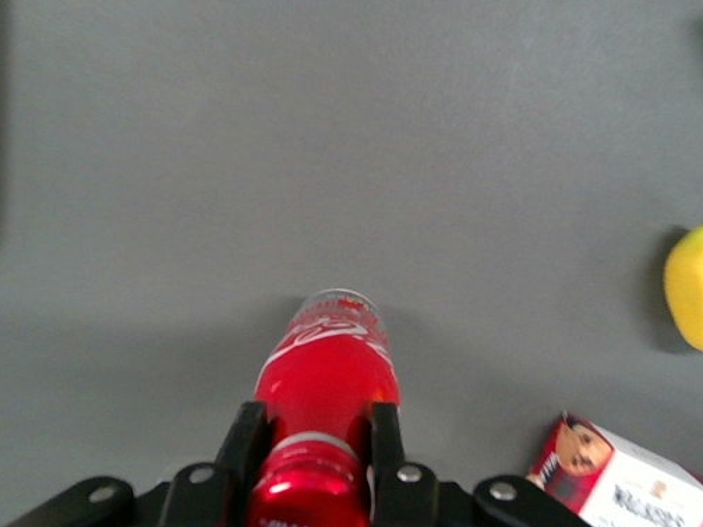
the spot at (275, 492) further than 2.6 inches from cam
Yes.

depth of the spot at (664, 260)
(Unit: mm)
Around 359 millimetres.

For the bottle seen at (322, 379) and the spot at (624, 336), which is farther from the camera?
The spot at (624, 336).

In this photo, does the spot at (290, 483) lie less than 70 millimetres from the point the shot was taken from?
No.

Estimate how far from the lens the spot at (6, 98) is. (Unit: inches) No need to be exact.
Around 13 inches.

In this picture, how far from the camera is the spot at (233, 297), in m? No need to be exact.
Around 0.35 metres.

